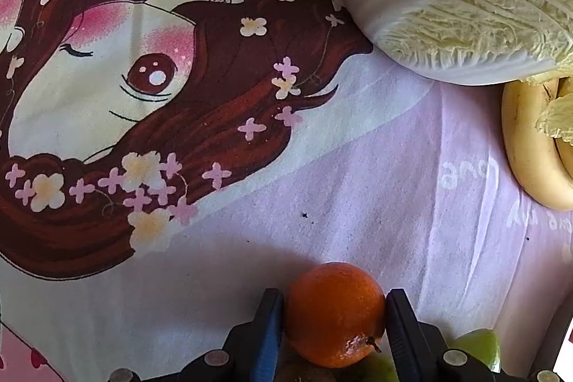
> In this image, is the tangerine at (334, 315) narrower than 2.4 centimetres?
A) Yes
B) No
B) No
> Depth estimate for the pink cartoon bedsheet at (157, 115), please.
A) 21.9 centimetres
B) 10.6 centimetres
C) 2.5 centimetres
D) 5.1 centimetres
B) 10.6 centimetres
